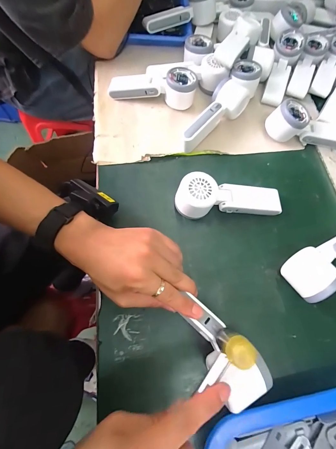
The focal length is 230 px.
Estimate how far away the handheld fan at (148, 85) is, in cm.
43.8
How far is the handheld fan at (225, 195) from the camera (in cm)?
36.1
